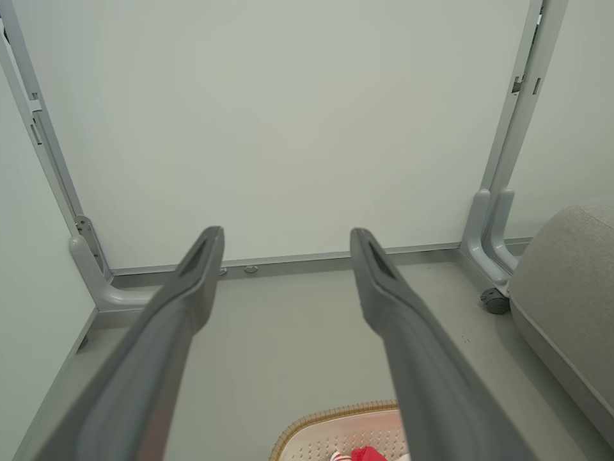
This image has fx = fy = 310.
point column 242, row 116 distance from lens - 59.3 centimeters
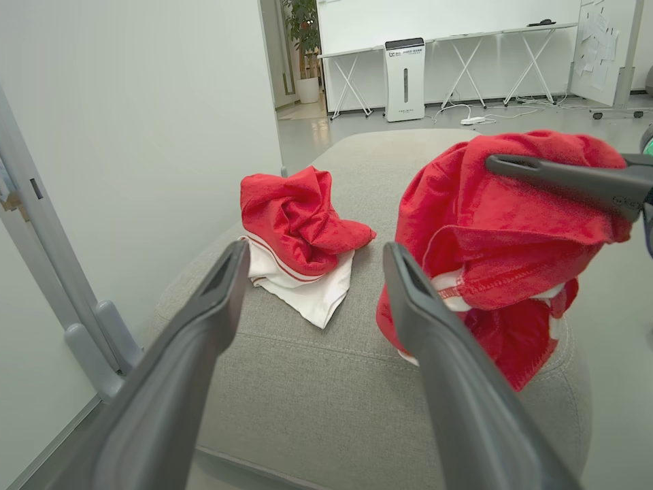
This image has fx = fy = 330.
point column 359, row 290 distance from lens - 38.5 centimeters
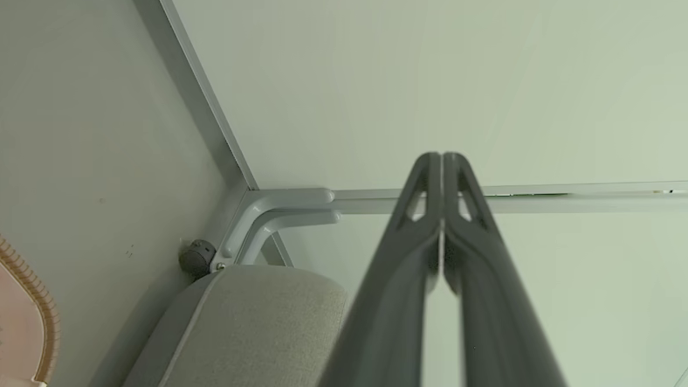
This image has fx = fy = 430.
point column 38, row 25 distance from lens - 55.3 centimeters
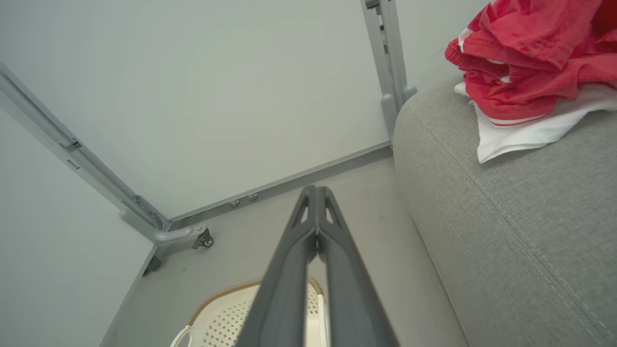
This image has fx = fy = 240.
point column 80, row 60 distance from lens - 58.0 centimeters
